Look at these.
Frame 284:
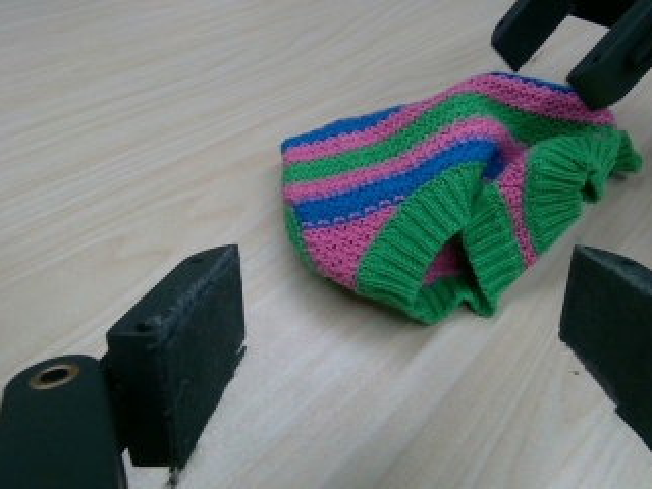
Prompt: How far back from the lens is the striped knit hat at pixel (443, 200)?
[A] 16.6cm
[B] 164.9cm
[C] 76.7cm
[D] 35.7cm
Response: [A] 16.6cm

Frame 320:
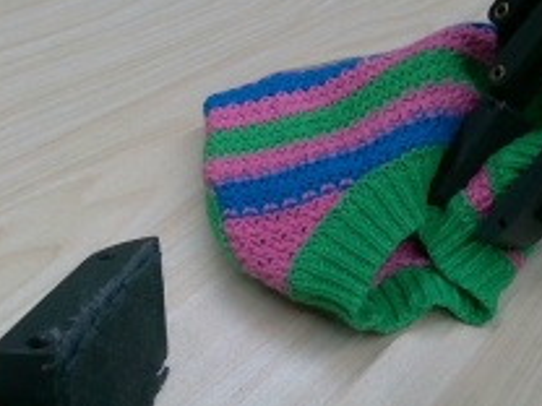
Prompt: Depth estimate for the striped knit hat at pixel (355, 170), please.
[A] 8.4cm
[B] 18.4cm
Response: [B] 18.4cm

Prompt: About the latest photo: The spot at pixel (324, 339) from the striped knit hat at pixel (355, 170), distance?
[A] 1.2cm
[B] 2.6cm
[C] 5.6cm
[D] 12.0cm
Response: [C] 5.6cm

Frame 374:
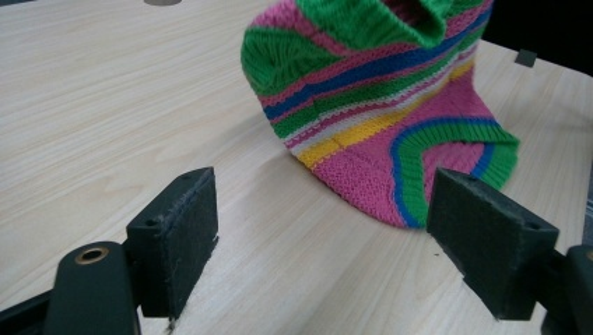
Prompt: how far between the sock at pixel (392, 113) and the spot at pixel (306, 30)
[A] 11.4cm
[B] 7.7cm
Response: [A] 11.4cm

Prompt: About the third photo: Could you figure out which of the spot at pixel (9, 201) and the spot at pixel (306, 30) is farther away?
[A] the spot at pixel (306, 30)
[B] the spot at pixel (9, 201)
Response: [B] the spot at pixel (9, 201)

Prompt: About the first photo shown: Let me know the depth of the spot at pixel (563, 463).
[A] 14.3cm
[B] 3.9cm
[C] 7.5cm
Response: [A] 14.3cm

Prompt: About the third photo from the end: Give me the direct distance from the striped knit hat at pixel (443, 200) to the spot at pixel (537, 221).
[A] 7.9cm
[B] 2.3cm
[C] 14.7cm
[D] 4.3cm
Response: [D] 4.3cm

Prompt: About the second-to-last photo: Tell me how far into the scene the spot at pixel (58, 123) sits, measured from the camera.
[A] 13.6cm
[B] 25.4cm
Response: [B] 25.4cm

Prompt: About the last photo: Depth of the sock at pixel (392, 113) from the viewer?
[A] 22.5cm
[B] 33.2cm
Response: [A] 22.5cm

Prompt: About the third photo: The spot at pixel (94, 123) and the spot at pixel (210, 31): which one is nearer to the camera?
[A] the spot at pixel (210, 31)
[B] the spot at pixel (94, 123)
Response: [B] the spot at pixel (94, 123)

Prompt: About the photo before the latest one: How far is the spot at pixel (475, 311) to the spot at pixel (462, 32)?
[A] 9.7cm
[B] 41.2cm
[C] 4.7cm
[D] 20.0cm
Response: [A] 9.7cm

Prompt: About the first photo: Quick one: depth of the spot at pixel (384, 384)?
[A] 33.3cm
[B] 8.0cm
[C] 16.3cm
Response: [C] 16.3cm

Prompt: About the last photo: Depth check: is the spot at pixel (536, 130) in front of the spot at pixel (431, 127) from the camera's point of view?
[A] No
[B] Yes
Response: [A] No

